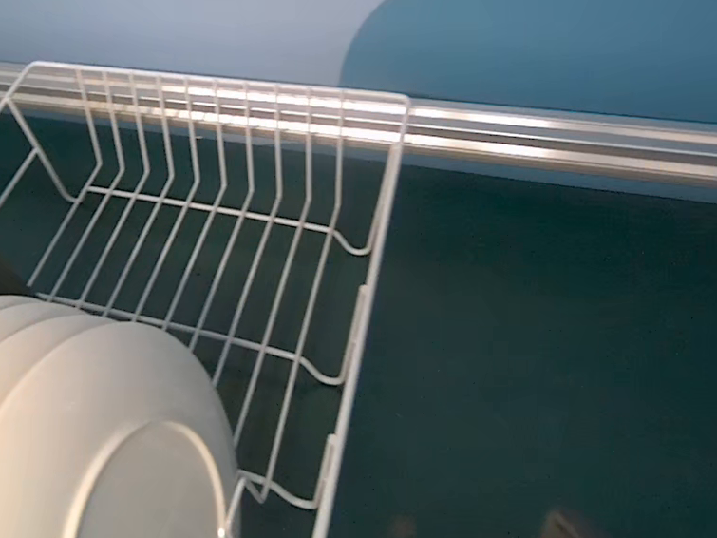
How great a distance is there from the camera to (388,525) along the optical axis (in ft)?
1.372

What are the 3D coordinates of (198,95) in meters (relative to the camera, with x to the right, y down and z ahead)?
(-0.133, -0.134, 0.503)

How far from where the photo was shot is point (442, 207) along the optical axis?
0.557 m

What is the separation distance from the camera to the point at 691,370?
0.486 m

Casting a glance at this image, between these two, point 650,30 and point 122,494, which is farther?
point 650,30

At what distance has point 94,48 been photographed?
0.553m

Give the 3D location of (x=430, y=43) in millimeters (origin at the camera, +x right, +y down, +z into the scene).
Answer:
(50, -162, 499)

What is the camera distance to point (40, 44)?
1.838 ft

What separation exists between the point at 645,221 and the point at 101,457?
442 millimetres

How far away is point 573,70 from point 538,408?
22.2cm

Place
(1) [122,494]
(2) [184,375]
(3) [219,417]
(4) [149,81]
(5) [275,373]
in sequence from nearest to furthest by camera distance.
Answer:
(1) [122,494], (2) [184,375], (3) [219,417], (5) [275,373], (4) [149,81]

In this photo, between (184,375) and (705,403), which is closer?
(184,375)

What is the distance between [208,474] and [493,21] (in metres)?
0.346

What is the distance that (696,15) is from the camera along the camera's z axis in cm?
45.6

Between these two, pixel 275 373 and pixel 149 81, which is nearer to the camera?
pixel 275 373

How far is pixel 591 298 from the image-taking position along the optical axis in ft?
1.686

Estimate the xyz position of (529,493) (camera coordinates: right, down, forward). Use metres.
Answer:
(0.093, 0.122, 0.435)

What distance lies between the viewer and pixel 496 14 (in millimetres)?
474

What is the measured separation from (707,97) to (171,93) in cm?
38.8

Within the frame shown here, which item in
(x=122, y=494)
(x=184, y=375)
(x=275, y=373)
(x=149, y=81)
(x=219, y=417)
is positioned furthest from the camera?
(x=149, y=81)

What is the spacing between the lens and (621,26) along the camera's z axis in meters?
0.469

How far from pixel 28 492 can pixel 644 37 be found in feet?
1.492

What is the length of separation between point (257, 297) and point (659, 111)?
31.5cm
